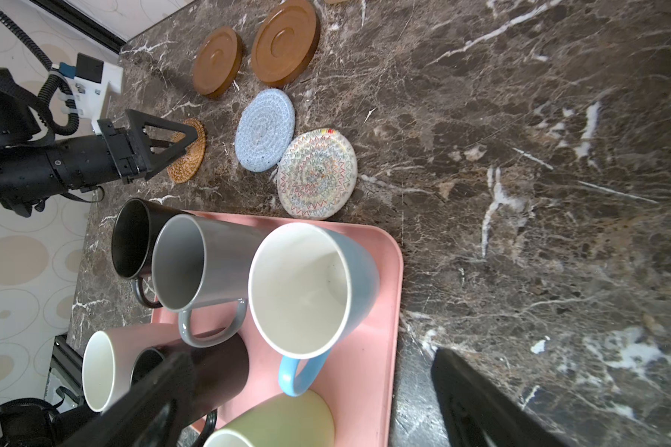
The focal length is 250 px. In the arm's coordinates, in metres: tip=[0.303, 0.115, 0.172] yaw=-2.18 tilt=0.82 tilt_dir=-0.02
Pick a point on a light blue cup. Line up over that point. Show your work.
Light blue cup: pixel (306, 255)
Spot straight below the gripper: (397, 310)
Error right in the image ~ -0.061 m
Error up in the image ~ 0.046 m
Image right, in the arm's axes = (cos(yaw), sin(yaw)) = (cos(-2.18), sin(-2.18)) = (-0.572, -0.820)
Image up, in the arm's axes = (-sin(yaw), cos(yaw)) = (0.820, -0.572)
Move = error right * image right + error up * image up = -0.061 * (-0.572, -0.820) + 0.046 * (0.820, -0.572) = (0.073, 0.024) m
Target = tip + move = (0.303, 0.115) + (0.073, 0.024) = (0.376, 0.139) m
Length of the move = sqrt(0.073**2 + 0.024**2) = 0.077 m
Lined up before the move (within 0.02 m)? 0.077 >= 0.02, so no
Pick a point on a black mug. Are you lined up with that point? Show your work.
Black mug: pixel (147, 211)
Spot straight below the gripper: (397, 310)
Error right in the image ~ -0.240 m
Error up in the image ~ 0.094 m
Image right, in the arm's axes = (cos(yaw), sin(yaw)) = (cos(-2.18), sin(-2.18)) = (-0.572, -0.820)
Image up, in the arm's axes = (-sin(yaw), cos(yaw)) = (0.820, -0.572)
Move = error right * image right + error up * image up = -0.240 * (-0.572, -0.820) + 0.094 * (0.820, -0.572) = (0.214, 0.143) m
Target = tip + move = (0.303, 0.115) + (0.214, 0.143) = (0.517, 0.258) m
Length of the move = sqrt(0.214**2 + 0.143**2) = 0.257 m
Lined up (within 0.02 m)? 0.257 >= 0.02, so no
